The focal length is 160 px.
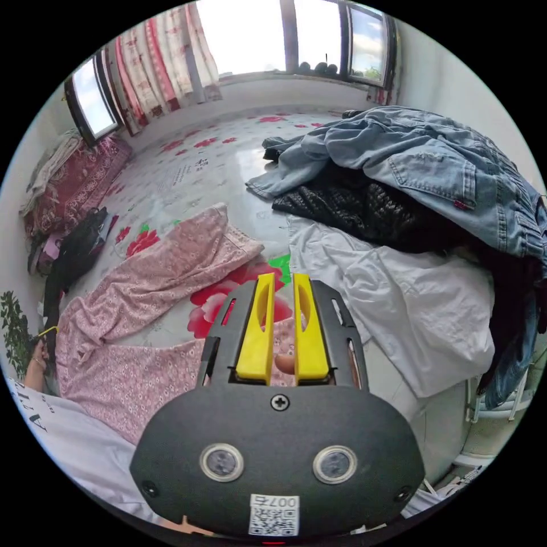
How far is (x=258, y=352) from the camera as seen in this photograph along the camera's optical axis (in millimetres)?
66

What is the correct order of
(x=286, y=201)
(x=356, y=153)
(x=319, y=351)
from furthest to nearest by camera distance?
(x=286, y=201), (x=356, y=153), (x=319, y=351)

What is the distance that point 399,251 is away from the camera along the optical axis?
0.252 meters

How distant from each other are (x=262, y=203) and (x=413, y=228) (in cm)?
39.7

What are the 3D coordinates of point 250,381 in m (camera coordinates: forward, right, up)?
(0.059, -0.009, -0.043)

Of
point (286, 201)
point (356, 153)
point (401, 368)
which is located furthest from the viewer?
point (286, 201)

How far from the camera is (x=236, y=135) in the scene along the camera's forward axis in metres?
0.780

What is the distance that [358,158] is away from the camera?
0.289 metres

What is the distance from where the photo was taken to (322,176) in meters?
0.416

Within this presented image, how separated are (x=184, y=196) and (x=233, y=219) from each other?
0.282 m

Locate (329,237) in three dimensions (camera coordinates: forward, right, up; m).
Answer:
(0.364, 0.136, 0.097)

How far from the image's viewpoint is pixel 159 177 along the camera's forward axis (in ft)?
2.132

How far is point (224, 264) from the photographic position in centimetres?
35.7

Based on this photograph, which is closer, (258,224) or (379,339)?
(379,339)

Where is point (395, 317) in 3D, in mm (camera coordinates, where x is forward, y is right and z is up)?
(259, 246, -78)

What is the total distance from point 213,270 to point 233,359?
1.051 feet

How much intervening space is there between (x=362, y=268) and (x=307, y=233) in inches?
6.18

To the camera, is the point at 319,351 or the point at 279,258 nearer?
the point at 319,351

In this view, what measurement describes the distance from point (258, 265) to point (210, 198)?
1.108ft

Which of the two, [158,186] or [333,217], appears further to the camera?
[158,186]

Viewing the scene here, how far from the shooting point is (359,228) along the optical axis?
12.90 inches

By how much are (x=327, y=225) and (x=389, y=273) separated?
0.197 m

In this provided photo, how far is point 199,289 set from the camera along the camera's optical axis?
351 mm
